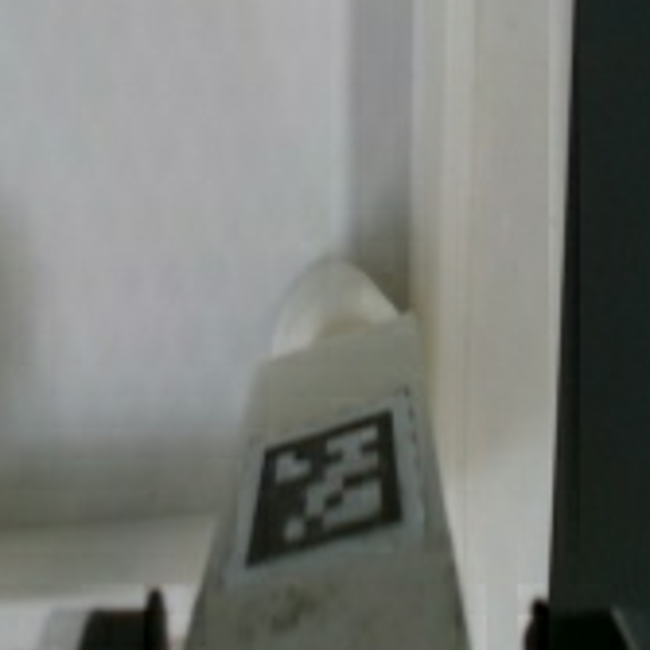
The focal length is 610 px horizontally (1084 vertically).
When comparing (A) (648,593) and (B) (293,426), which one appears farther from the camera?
(A) (648,593)

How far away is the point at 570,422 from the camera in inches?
6.63

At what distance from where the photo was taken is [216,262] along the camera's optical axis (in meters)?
0.150

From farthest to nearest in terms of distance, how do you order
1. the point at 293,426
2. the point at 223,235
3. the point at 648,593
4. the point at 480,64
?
the point at 648,593
the point at 223,235
the point at 480,64
the point at 293,426

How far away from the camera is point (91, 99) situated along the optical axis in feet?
0.466

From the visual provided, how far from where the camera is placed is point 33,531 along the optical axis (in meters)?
0.150

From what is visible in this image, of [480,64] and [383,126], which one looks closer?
[480,64]

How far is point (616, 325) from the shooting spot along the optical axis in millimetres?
168

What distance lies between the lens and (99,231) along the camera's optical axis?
0.145 meters

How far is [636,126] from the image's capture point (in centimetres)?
16.3

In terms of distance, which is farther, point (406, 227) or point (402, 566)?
point (406, 227)

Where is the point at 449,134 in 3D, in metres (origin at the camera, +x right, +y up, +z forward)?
(0.026, 0.022, 0.128)

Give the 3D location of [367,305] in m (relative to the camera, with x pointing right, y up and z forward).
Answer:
(0.010, 0.003, 0.145)

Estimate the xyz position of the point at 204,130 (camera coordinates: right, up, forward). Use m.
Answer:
(-0.029, 0.026, 0.146)

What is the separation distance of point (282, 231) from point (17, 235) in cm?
6.2

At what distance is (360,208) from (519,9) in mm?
45

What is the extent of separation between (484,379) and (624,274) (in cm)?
5.7

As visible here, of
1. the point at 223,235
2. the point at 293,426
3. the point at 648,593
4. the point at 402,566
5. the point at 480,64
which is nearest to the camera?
the point at 402,566

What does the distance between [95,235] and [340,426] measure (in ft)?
0.256

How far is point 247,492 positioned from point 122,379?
7.0 cm

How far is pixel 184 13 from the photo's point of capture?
143 millimetres

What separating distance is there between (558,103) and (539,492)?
4.8 centimetres

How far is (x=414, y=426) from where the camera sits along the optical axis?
0.301ft
